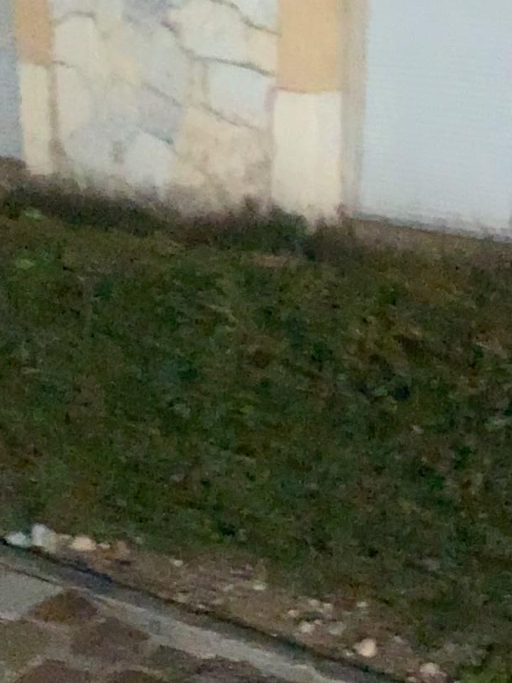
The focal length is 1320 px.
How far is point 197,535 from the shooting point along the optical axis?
293 centimetres

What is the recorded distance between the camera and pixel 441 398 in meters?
2.44

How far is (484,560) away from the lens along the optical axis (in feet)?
8.19

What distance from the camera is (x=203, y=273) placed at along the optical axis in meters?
2.83

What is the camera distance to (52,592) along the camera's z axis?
3.05 meters

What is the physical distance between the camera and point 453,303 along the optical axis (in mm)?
2480

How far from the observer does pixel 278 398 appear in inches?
105
